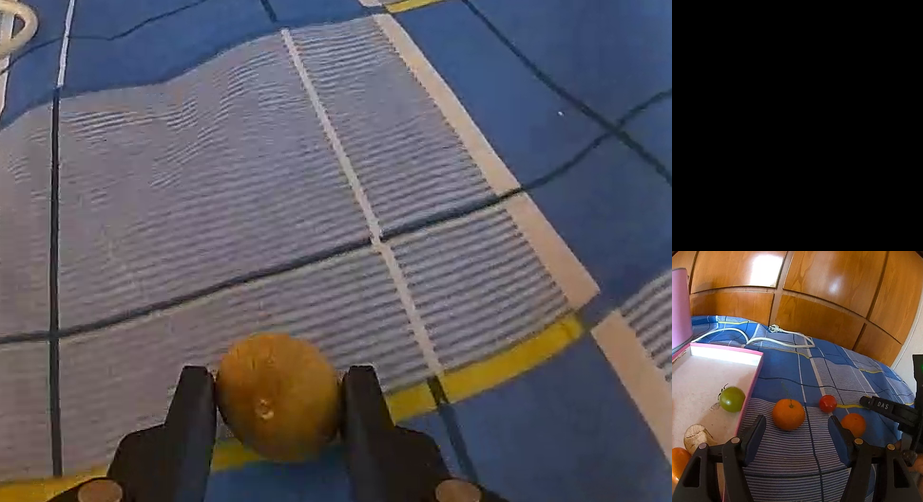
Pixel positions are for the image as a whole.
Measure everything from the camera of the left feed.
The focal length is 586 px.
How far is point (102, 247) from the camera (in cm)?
17.5
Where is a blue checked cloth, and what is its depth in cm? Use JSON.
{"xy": [481, 135], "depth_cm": 17.3}
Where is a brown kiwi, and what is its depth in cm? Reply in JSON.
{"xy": [278, 405], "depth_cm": 11.0}
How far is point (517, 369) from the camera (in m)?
0.123
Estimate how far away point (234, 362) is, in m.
0.116
